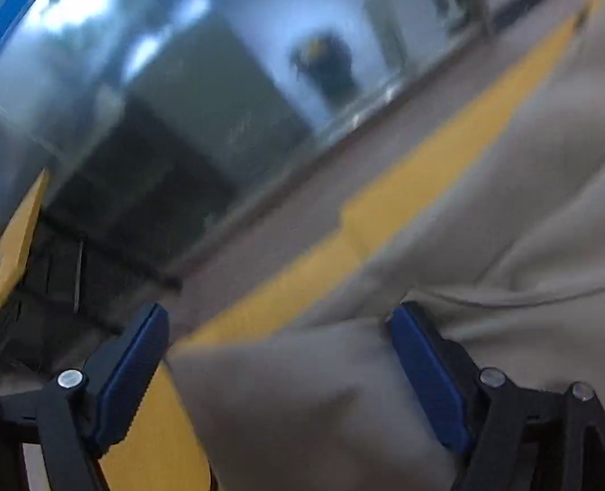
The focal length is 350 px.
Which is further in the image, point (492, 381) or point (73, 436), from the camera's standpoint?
point (492, 381)

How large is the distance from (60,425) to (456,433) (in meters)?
0.088

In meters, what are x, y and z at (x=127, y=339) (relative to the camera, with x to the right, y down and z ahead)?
(-0.051, 0.029, 0.091)

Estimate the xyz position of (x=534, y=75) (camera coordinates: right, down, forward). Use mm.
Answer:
(217, -147, 237)

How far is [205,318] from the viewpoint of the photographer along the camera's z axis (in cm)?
130.9

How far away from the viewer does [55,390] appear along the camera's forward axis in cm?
6.3

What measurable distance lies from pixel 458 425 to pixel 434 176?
221 mm

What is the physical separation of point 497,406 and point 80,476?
0.087 meters

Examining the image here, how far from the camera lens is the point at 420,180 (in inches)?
10.25

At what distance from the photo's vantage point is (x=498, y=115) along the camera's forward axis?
0.244 meters

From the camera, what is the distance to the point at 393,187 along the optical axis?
27.2 cm

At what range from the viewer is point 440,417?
0.258 feet

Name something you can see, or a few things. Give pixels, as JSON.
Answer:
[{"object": "table", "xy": [155, 468]}, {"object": "grey jacket", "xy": [546, 281]}]

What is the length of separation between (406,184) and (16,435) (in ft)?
0.913

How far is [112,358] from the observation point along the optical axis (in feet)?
0.270

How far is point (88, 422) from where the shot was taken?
0.062 metres
